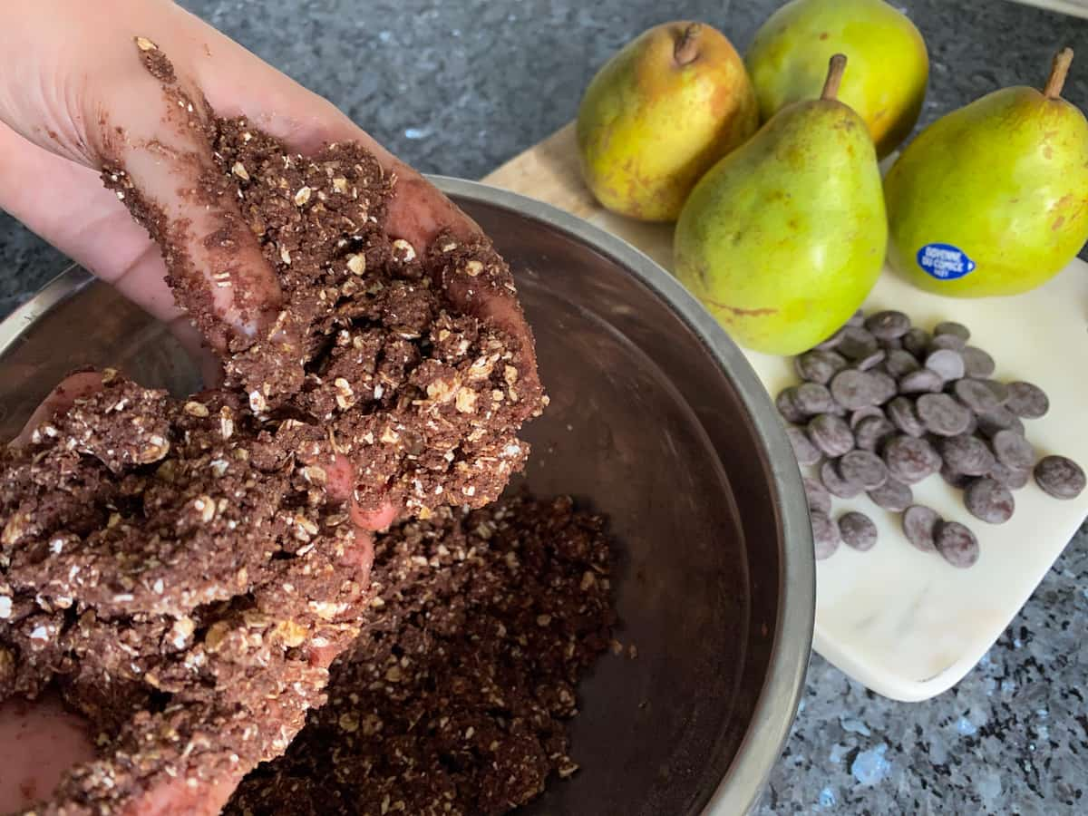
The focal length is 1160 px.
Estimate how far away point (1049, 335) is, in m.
0.46
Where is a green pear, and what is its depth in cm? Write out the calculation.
Location: (787, 227)
Edges: (741, 344), (843, 56)
Size in the image = √((843 - 741)² + (344 - 56)²) = 306 px
True size ≈ 10.8 cm
Depth = focal length × true size / size in the image = 1160 × 10.8 / 306 = 40.9 cm
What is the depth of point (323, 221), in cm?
30.7
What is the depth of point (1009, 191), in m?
0.41
